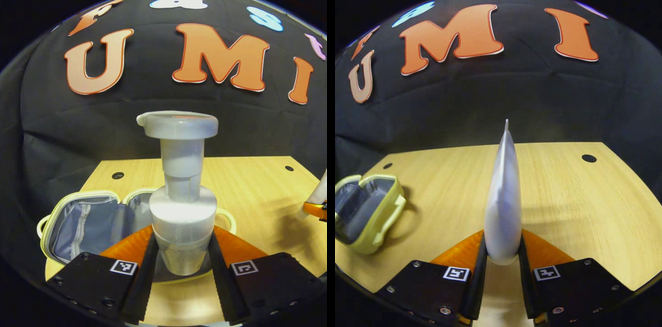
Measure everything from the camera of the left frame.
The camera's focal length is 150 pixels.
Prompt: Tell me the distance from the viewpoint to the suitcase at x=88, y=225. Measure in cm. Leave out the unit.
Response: 35.4

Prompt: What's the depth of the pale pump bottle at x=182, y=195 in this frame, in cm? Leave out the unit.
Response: 8.7

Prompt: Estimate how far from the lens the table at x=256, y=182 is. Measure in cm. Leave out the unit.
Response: 53.3

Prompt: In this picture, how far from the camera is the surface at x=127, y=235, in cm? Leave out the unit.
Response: 32.0

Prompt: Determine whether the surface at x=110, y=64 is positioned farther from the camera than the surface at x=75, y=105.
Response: no

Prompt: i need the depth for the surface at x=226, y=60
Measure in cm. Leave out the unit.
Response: 35.9

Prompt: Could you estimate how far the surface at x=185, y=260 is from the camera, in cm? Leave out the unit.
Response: 10.6

